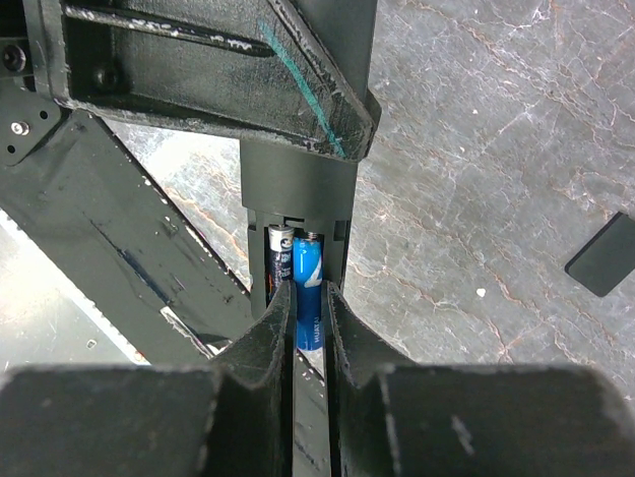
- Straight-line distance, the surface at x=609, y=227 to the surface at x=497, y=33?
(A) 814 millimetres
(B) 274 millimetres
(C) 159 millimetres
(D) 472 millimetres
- C
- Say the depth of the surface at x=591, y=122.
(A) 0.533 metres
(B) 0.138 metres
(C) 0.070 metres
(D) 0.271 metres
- D
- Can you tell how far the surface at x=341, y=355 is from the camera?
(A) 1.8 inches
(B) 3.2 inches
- B
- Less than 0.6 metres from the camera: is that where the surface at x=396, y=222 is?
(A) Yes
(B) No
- A
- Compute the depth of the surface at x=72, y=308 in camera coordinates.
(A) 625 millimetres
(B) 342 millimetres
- B
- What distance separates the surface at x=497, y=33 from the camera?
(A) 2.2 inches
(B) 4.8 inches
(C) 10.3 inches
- C
